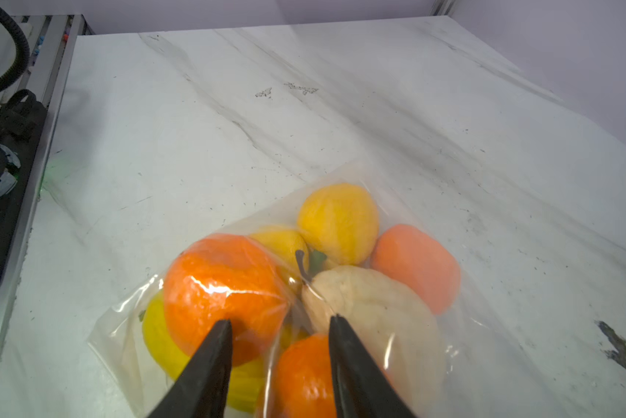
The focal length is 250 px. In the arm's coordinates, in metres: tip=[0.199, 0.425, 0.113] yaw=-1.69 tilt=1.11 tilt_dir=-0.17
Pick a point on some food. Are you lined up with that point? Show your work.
Food: at (337, 220)
Going straight down, the gripper lands at: (272, 336)
Offset right in the picture ~ 0.046 m
Offset up in the picture ~ 0.070 m
Picture right, in the arm's axes = (cos(yaw), sin(yaw)) = (cos(-1.69), sin(-1.69)) = (-0.119, -0.993)
Picture up, in the arm's axes = (-sin(yaw), cos(yaw)) = (0.993, -0.119)
Move = offset right * picture right + offset up * picture up = 0.046 * (-0.119, -0.993) + 0.070 * (0.993, -0.119) = (0.064, -0.054) m
New position = tip + move = (0.199, 0.425) + (0.064, -0.054) = (0.263, 0.371) m
Length of the move = sqrt(0.064**2 + (-0.054)**2) = 0.084 m
Lined up (within 0.02 m)? 0.084 >= 0.02, so no
